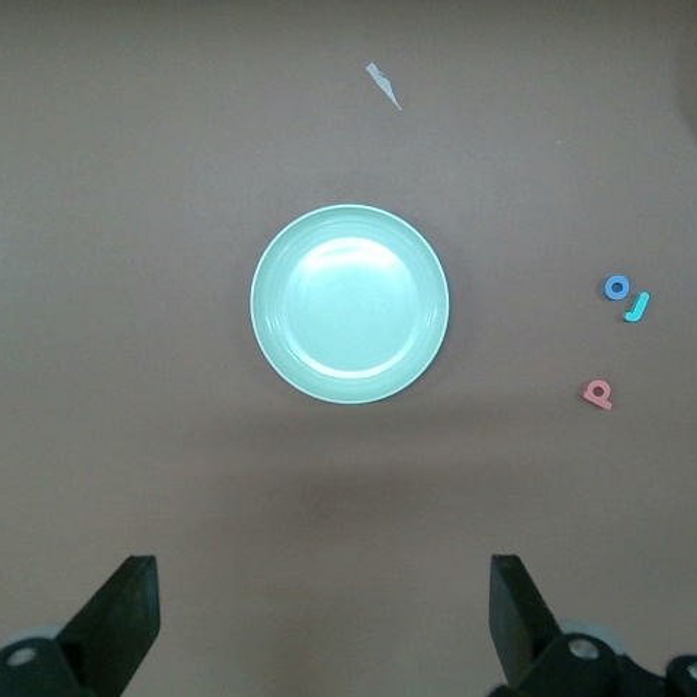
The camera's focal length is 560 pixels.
Right now, the green plate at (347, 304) is 17 inches from the gripper tips.
